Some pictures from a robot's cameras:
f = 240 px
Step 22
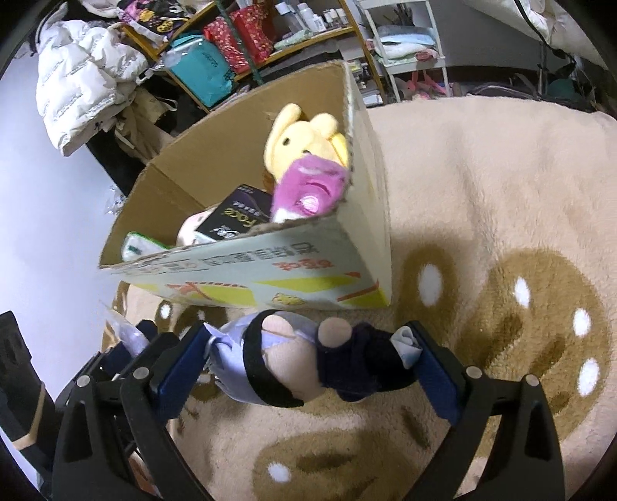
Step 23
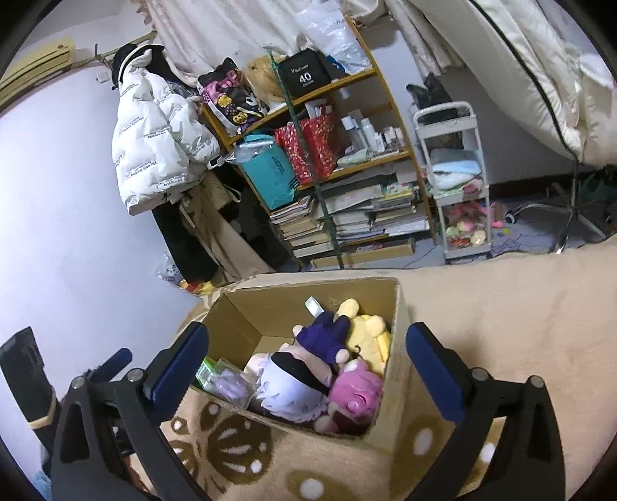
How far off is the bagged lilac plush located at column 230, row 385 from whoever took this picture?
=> 7.4 in
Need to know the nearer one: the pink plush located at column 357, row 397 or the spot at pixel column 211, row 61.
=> the pink plush located at column 357, row 397
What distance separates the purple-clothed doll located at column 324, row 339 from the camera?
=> 8.1 in
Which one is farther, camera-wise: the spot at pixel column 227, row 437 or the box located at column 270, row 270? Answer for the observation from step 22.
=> the spot at pixel column 227, row 437
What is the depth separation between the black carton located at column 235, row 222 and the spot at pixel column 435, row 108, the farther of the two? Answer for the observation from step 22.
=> 1.7 in
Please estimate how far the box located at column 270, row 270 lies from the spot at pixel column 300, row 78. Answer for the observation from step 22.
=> 5.8 in
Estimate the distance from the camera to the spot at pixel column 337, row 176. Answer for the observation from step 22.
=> 4.4 in
